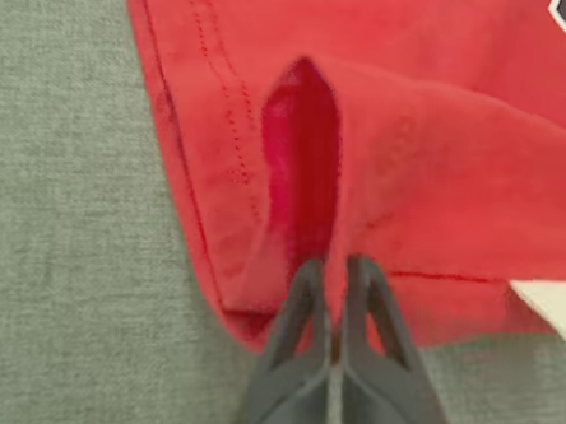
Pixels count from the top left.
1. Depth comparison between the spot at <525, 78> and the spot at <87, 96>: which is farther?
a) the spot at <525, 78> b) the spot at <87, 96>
a) the spot at <525, 78>
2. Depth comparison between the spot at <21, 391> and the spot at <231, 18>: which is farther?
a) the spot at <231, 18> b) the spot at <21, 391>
a) the spot at <231, 18>
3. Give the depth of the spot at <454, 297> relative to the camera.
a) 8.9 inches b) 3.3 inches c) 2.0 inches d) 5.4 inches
d) 5.4 inches
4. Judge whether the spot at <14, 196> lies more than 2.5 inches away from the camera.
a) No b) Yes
b) Yes
